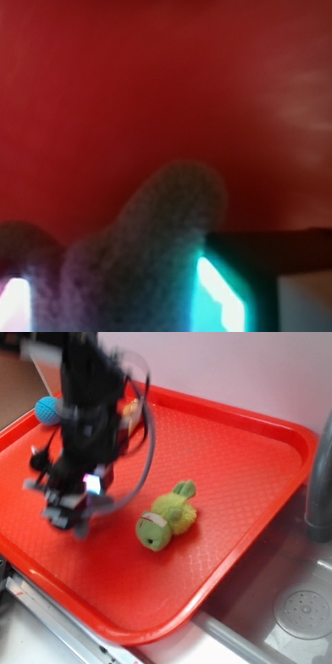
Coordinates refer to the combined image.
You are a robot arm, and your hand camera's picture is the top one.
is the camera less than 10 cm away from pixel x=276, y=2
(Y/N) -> Y
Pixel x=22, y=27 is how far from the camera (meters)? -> Estimated at 0.079 m.
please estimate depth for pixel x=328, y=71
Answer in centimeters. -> Close to 8.0 cm.
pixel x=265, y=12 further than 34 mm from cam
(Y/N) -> Y
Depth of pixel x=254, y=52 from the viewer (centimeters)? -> Looks like 7.9 cm.
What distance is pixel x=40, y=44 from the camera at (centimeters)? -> About 8.0 cm from the camera.
